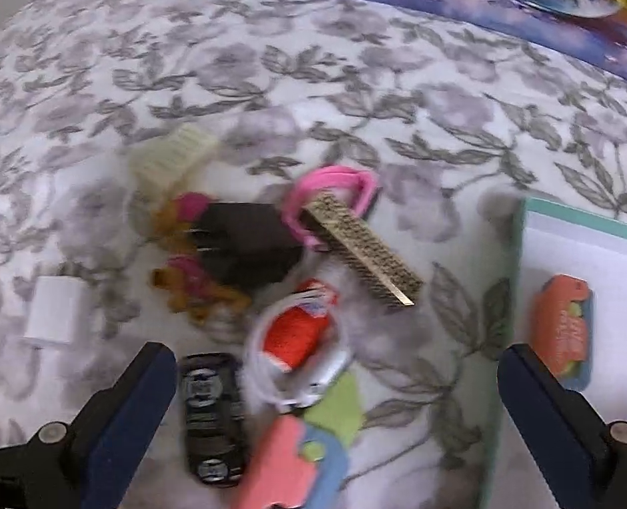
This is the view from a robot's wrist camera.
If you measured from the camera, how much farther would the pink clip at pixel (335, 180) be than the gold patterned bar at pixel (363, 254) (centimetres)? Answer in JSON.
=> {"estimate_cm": 4.5}
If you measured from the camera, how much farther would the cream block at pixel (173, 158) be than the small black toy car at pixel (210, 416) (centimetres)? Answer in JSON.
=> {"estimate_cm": 5.4}
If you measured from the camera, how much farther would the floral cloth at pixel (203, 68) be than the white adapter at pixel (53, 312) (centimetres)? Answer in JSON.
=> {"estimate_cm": 13.7}
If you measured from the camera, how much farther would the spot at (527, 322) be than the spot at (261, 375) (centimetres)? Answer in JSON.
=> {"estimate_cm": 3.1}
